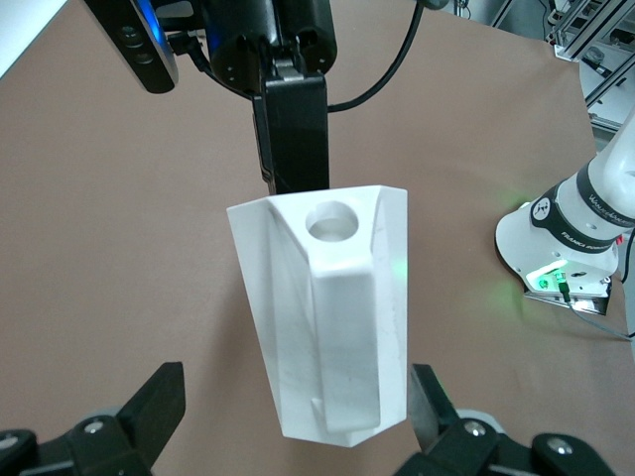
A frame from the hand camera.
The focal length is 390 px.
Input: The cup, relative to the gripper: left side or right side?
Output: right
